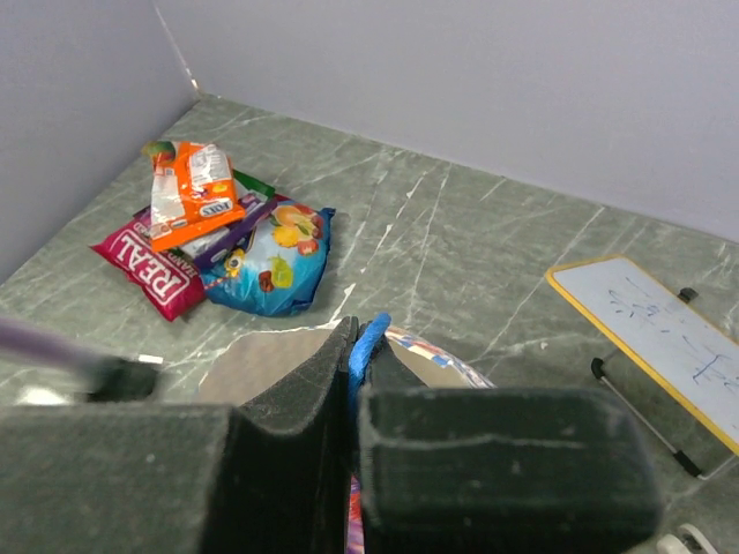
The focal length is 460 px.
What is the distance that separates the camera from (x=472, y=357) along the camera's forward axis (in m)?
0.560

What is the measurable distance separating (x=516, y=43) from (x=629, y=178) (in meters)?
0.245

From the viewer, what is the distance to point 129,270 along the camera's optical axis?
628 millimetres

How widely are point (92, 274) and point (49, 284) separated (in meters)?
0.069

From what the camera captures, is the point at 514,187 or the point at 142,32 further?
the point at 142,32

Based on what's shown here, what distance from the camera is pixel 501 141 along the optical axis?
0.678 meters

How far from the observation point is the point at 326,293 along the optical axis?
2.067ft

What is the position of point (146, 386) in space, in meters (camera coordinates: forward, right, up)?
(0.124, -0.064, -0.031)

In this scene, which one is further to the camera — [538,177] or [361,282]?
[538,177]

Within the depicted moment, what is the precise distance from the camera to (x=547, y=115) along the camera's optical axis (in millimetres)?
608

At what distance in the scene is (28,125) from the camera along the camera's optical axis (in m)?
0.680

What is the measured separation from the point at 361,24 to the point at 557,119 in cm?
30.1

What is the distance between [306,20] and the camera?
0.671 m

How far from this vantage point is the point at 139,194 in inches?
30.50

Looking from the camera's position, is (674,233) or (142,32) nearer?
(674,233)

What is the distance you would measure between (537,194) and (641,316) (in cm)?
28.1

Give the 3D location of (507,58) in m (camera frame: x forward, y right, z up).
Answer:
(0.571, 0.164, 0.273)

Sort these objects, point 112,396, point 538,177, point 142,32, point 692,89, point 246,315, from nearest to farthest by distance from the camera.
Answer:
point 112,396, point 692,89, point 246,315, point 538,177, point 142,32

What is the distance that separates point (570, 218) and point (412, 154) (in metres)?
0.275

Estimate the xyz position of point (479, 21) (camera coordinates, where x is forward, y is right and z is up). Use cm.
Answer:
(55.0, 12.4, 30.9)

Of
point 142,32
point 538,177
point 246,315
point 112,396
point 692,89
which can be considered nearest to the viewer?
point 112,396

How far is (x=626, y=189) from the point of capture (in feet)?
2.105

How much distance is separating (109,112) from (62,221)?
0.205 meters
